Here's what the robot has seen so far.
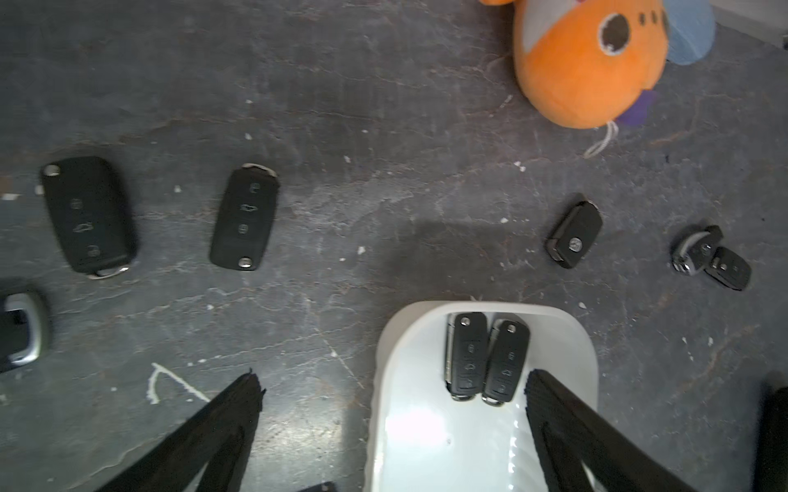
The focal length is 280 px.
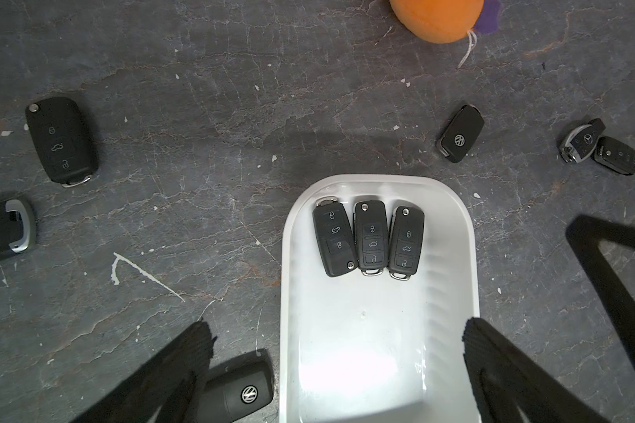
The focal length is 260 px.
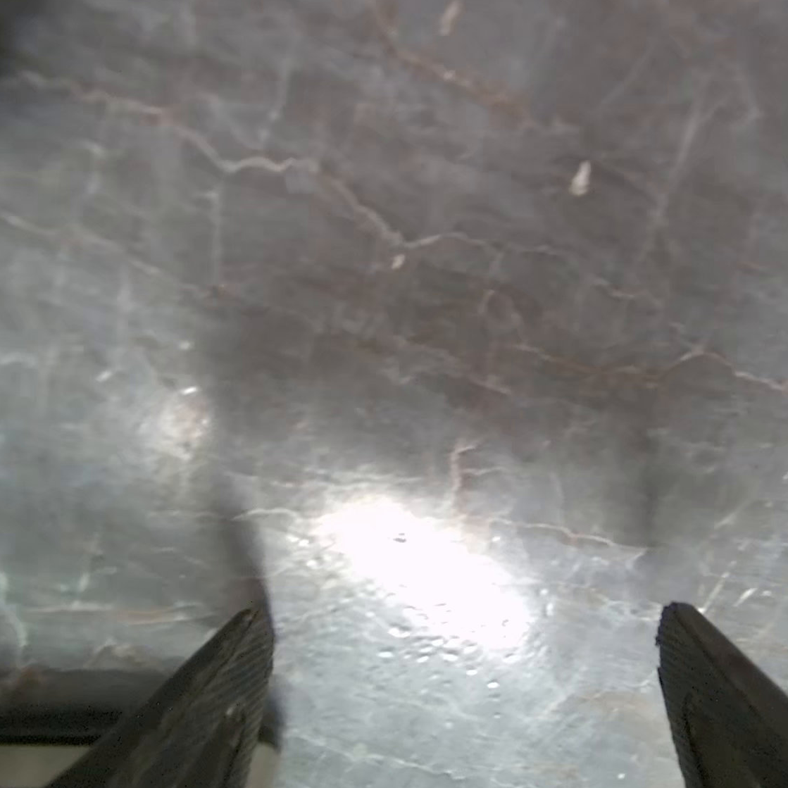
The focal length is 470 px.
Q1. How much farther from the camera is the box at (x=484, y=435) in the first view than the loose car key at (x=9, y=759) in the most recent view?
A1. 15.2 centimeters

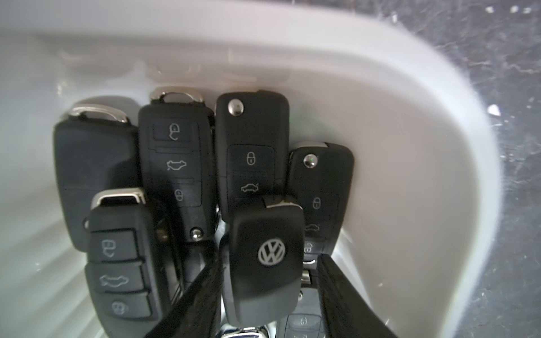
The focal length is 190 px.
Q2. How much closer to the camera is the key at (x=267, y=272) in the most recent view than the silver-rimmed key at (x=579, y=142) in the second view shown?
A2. 25.3 centimeters

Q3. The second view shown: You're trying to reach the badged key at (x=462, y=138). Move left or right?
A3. right

